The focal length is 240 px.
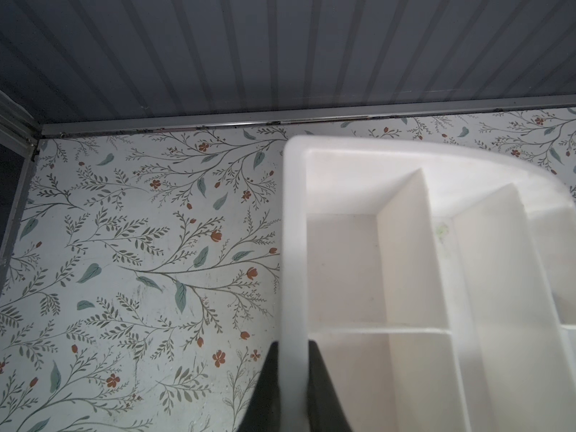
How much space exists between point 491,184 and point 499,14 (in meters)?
0.347

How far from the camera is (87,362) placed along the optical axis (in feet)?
0.996

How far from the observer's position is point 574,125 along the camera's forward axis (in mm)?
432

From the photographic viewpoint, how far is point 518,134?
423mm

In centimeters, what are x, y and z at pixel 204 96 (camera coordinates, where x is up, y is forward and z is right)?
(19.0, 41.0, -14.1)

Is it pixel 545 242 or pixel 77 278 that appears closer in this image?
pixel 545 242

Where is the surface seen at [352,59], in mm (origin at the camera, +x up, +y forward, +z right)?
(226, 370, 100)

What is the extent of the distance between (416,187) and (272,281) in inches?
9.58

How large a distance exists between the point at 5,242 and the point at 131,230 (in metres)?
0.175

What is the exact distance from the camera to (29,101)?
1.282ft

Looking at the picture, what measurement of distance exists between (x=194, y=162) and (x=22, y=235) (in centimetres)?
25.6

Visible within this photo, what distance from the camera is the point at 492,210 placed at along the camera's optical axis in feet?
0.507

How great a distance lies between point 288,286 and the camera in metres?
0.090

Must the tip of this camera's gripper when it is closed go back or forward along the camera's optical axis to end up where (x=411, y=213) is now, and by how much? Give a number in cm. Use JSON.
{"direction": "forward", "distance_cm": 4.7}

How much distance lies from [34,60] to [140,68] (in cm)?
13.2

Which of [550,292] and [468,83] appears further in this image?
[468,83]

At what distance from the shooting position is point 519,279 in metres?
0.143

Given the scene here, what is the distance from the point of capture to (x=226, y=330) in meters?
0.318

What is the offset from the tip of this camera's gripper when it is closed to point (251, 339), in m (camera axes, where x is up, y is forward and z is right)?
(-0.100, 0.220, -0.048)

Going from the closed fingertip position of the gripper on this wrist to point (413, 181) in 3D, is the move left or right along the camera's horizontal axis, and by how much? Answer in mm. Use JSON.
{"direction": "right", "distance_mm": 71}

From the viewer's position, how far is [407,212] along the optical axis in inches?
5.75

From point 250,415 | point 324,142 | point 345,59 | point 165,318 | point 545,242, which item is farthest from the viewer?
point 345,59

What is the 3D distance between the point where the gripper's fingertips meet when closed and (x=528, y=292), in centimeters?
14.4

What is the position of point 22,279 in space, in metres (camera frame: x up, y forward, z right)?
(-0.081, 0.332, -0.360)

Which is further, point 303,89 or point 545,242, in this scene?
point 303,89

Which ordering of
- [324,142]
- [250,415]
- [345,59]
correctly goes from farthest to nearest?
[345,59], [324,142], [250,415]

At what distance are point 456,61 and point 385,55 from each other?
0.127 meters
